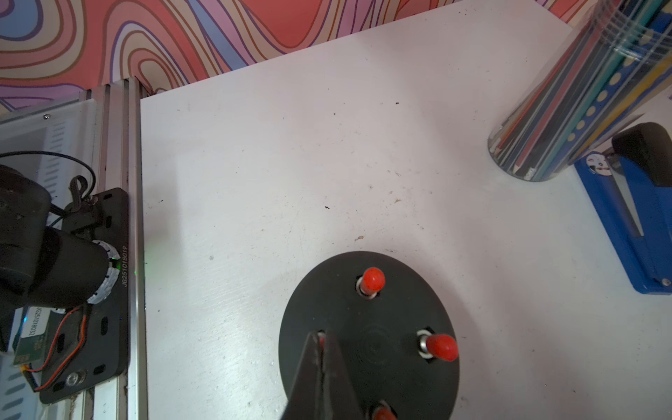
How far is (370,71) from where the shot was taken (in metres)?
0.38

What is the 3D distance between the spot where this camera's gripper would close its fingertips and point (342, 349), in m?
0.03

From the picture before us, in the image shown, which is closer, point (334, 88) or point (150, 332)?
point (150, 332)

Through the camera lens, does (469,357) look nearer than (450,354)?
No

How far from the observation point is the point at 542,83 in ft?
0.76

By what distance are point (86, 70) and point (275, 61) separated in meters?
0.29

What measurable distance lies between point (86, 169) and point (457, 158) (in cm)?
49.7

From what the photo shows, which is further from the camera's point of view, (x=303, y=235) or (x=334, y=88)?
(x=334, y=88)

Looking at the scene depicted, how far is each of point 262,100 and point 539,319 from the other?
1.370 ft

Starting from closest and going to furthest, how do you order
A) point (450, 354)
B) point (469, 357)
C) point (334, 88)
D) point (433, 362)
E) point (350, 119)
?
point (450, 354) → point (433, 362) → point (469, 357) → point (350, 119) → point (334, 88)

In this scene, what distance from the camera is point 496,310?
230mm

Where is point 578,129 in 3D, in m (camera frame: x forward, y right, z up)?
(0.221, 0.239, 0.070)

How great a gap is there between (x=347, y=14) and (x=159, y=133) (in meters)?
0.38

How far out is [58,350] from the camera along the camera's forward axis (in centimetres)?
21.7

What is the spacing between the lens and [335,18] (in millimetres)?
442

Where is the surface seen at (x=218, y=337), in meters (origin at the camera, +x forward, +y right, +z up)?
(0.228, -0.103, -0.116)

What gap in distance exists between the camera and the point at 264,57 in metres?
0.45

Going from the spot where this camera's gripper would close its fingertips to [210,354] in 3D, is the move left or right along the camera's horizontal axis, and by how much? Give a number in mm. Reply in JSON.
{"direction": "left", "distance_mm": 108}

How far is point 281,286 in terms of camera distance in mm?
245

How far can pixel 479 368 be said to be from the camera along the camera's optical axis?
0.21m

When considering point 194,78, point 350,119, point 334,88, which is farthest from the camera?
point 194,78

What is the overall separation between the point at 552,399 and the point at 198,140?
46.4cm

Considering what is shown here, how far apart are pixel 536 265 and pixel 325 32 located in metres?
0.48

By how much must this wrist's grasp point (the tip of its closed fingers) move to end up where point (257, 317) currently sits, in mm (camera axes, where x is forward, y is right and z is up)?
(139, -67, -50)

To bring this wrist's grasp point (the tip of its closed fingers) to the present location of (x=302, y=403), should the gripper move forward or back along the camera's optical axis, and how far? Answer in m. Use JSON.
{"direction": "back", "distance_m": 0.034}

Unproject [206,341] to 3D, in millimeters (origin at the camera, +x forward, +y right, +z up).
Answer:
(228, -115, -119)

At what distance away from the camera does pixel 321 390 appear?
6.7 cm
